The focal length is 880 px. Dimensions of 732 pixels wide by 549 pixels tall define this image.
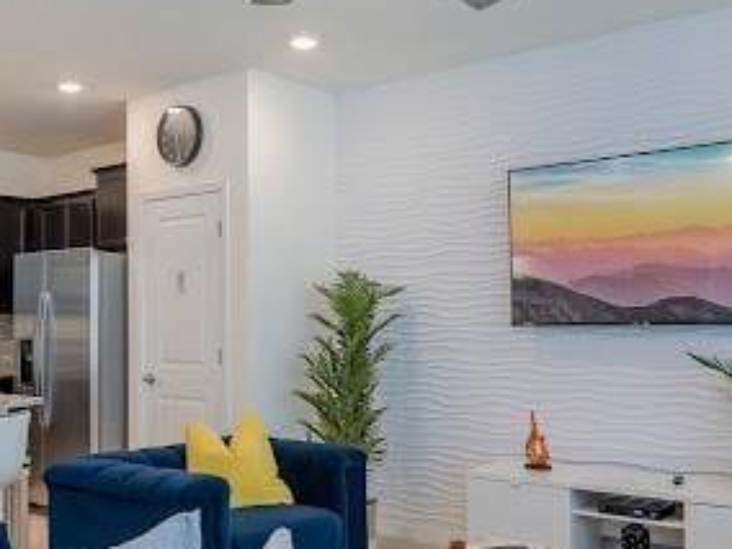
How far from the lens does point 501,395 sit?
479cm

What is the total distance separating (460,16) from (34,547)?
360 centimetres

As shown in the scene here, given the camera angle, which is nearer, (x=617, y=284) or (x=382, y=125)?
(x=617, y=284)

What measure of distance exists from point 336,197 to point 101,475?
269cm

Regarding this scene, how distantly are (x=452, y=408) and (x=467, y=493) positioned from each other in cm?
64

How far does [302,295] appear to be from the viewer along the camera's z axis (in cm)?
519

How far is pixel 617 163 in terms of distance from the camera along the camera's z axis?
14.3 ft

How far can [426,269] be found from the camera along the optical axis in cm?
509

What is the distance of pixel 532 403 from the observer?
4.67 meters

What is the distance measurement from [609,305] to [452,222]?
3.48 ft

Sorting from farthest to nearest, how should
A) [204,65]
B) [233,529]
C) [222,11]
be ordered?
[204,65], [222,11], [233,529]

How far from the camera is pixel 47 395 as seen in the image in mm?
5691

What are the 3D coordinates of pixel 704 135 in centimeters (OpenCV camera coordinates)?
(160, -65, 417)

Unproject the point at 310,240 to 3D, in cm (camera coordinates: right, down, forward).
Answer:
(-33, -20, 528)

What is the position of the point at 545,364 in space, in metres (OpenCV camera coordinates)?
(0.95, 0.48, 4.64)

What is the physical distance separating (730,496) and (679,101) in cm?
185

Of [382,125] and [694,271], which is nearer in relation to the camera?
[694,271]

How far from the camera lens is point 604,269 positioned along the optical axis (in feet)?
14.4

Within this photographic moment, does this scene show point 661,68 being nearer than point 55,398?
Yes

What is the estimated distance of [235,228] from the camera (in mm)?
4941

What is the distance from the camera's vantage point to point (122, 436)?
18.4ft

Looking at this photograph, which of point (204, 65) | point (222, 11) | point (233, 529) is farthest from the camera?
point (204, 65)

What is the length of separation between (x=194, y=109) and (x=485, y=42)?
173 cm
